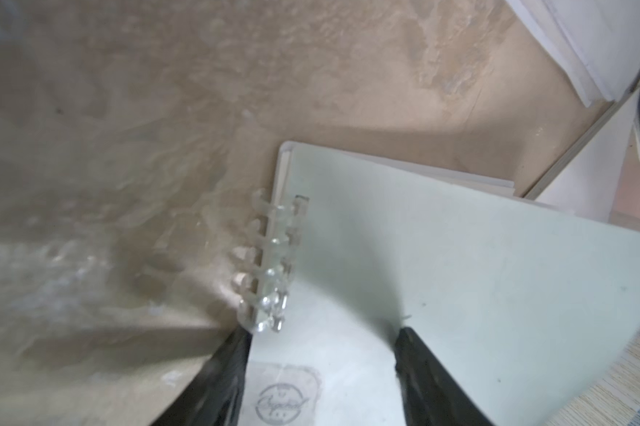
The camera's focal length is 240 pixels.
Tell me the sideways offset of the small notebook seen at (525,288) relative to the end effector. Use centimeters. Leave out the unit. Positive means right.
9.4

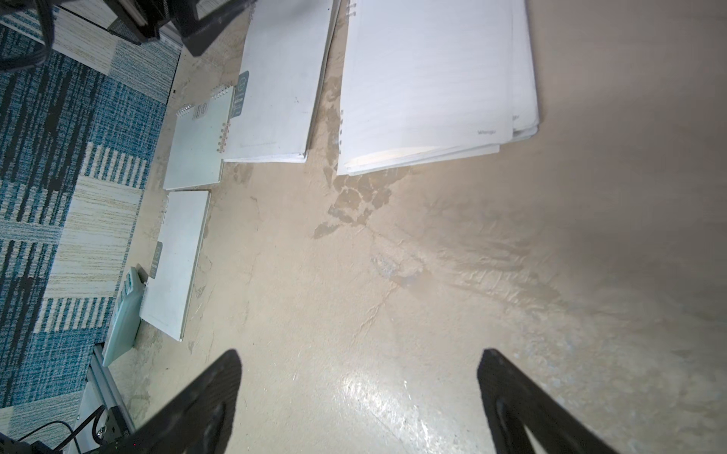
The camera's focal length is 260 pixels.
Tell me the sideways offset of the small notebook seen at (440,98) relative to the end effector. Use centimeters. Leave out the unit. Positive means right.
6.3

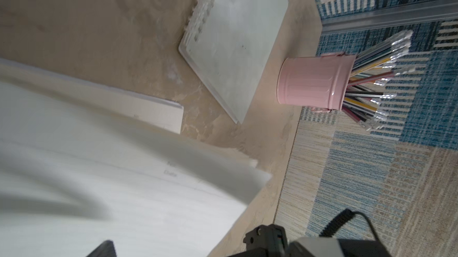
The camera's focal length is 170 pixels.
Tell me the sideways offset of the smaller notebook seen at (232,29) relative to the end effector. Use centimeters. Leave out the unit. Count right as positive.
3.4

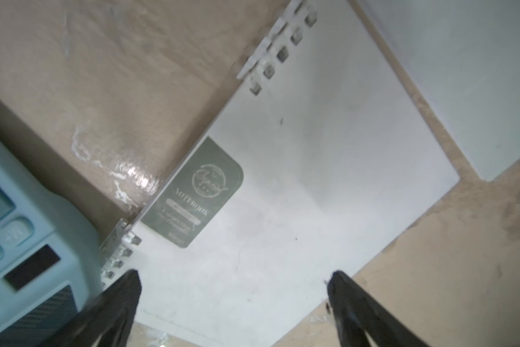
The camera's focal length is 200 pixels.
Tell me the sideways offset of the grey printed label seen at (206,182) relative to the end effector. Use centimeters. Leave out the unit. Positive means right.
-1.8

